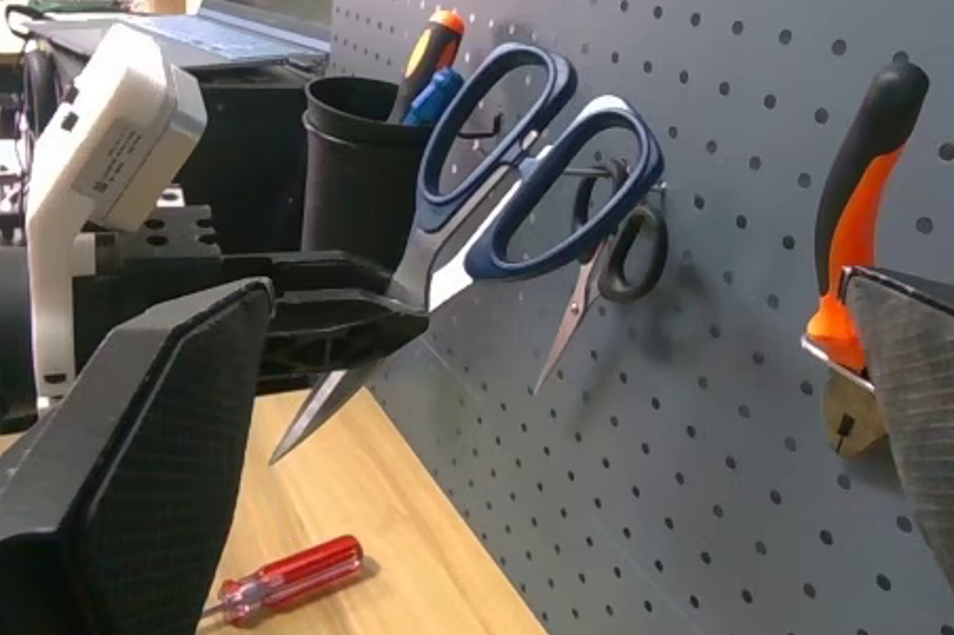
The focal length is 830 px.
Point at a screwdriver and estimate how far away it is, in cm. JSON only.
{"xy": [437, 47], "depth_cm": 51.3}
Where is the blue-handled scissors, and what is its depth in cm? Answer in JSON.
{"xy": [442, 212], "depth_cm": 32.7}
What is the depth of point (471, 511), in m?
0.544
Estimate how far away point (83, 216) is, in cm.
22.4
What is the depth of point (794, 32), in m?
0.296
